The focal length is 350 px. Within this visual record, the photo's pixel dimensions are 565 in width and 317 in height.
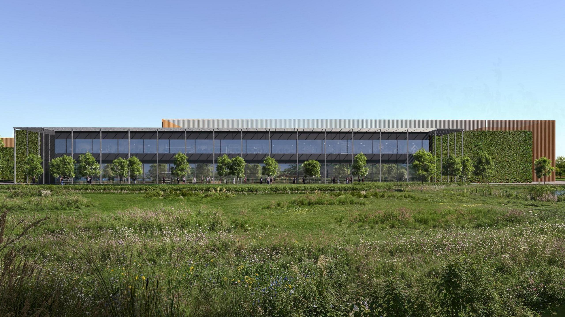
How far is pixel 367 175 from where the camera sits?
167 ft

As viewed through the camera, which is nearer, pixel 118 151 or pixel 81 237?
pixel 81 237

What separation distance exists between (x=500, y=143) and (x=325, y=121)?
26.7 meters

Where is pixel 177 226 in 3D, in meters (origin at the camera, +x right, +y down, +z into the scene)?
(-3.04, 1.97, 10.22)

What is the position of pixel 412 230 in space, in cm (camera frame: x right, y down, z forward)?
(382, 212, 1040)

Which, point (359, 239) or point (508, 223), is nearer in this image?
point (359, 239)

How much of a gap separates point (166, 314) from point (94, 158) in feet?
162

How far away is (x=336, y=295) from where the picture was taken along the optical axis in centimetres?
467

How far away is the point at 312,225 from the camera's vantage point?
37.3 ft

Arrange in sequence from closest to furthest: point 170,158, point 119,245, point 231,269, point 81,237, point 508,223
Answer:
point 231,269 → point 119,245 → point 81,237 → point 508,223 → point 170,158

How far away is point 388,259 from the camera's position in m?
6.49

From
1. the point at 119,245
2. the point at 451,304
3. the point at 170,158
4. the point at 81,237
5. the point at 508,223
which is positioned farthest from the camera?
the point at 170,158

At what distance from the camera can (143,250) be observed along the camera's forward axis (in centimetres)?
691

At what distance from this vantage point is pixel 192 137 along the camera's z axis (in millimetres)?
50156

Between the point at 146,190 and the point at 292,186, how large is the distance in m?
11.8

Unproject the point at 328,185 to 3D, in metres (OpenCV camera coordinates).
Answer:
(4.30, 2.52, 32.94)

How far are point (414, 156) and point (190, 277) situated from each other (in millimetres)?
34287

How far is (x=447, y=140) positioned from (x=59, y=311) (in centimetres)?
5188

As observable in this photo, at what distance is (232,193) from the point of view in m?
25.5

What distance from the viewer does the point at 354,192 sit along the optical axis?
24.3 meters

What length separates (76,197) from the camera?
17656mm

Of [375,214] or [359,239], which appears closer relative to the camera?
[359,239]

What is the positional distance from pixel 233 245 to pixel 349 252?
2.38 meters
